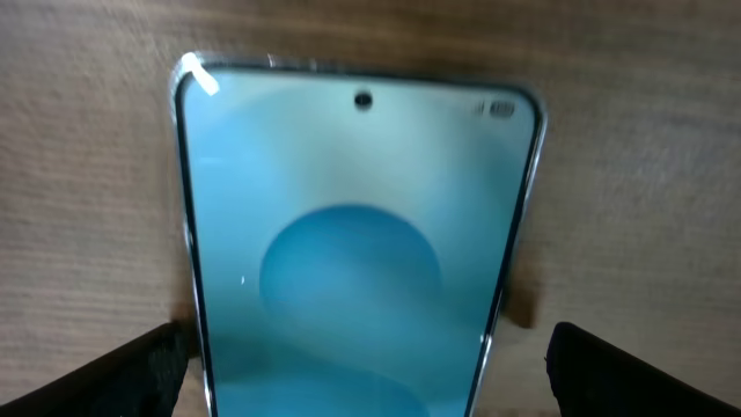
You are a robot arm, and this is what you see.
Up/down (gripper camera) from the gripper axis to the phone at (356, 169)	Up.
